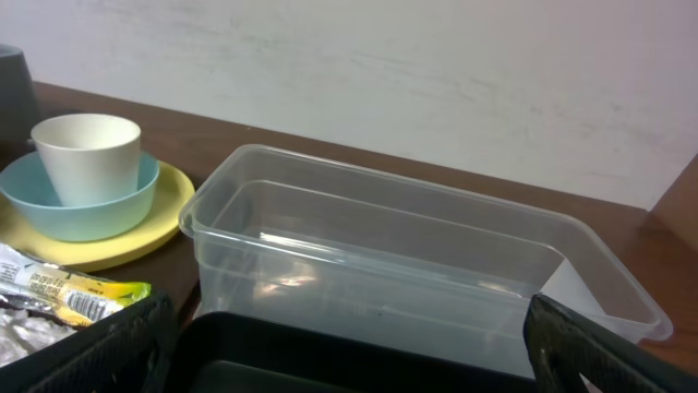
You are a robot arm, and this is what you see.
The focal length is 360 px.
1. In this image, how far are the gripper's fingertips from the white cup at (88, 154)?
~283mm
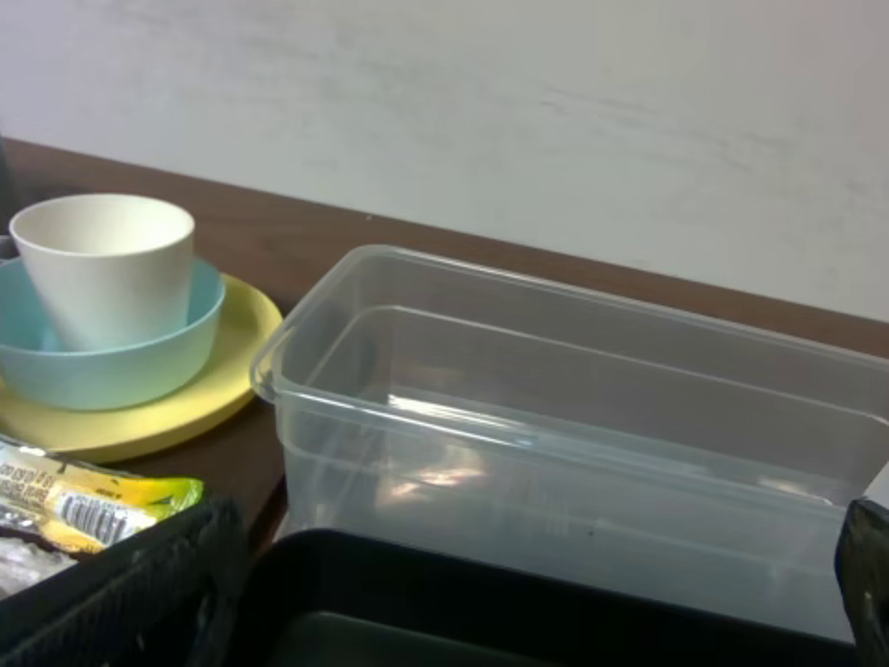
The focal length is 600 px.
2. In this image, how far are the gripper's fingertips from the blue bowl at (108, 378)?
~290mm
